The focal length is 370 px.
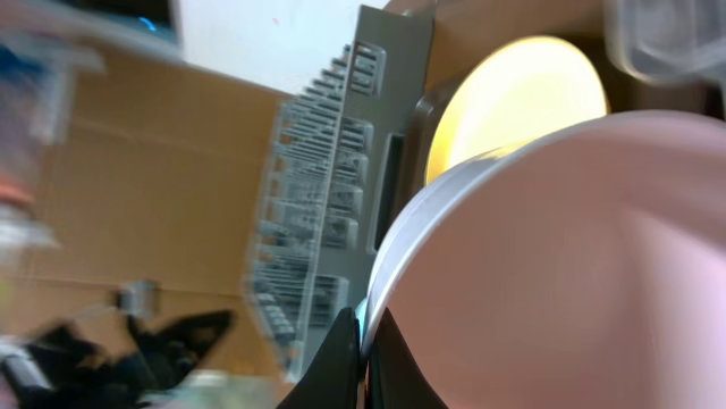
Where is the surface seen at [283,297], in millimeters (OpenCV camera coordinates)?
(-160, 197, 768)

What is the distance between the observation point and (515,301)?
0.132 metres

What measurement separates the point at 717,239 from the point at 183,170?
0.988 m

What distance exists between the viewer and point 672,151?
0.103m

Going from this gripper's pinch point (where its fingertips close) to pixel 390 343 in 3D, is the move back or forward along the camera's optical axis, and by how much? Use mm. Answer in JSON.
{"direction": "back", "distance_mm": 23}

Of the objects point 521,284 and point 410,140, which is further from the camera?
point 410,140

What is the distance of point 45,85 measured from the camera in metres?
0.800

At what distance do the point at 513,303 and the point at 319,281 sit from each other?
31.5cm

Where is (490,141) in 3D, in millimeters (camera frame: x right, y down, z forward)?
(115, -54, 323)

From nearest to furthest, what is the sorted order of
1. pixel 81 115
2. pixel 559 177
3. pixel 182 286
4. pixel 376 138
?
pixel 559 177 < pixel 376 138 < pixel 81 115 < pixel 182 286

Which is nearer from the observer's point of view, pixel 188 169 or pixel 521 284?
pixel 521 284

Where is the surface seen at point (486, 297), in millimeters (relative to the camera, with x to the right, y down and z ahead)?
(45, 33, 130)

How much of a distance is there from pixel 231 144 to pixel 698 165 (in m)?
0.967

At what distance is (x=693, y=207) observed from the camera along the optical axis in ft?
0.369

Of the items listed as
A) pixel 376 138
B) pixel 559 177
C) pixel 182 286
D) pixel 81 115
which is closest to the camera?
pixel 559 177

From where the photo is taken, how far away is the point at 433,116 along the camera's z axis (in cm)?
42.3

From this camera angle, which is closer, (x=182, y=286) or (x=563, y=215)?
(x=563, y=215)

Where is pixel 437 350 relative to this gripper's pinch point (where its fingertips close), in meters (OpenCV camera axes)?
(0.027, 0.016, 0.031)

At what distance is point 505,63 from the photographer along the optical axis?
30.2 cm

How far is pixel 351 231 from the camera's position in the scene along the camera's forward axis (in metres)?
0.438

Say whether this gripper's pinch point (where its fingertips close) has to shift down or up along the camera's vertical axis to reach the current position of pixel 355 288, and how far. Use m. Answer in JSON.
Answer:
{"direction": "down", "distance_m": 0.066}

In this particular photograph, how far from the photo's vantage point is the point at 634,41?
0.124 metres

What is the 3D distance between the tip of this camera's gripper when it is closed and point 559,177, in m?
0.081

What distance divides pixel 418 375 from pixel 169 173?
985 millimetres

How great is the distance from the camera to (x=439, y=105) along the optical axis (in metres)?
0.416

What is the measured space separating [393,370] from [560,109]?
26.1 cm
